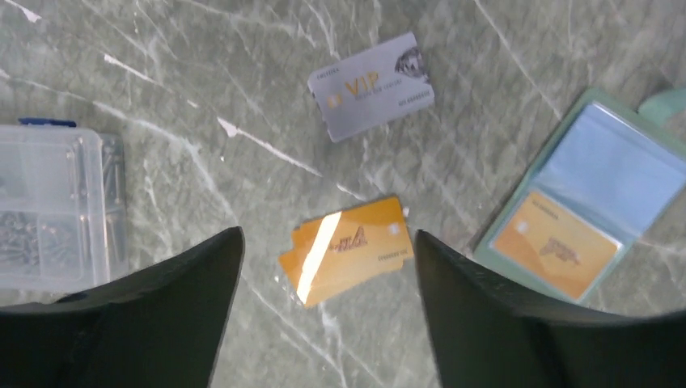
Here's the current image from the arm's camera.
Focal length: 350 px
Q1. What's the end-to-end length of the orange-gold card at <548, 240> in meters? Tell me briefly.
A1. I'd say 0.086 metres.

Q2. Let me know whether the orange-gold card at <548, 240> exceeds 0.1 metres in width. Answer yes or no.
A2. No.

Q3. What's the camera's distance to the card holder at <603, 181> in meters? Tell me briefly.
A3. It's roughly 0.267 metres from the lens.

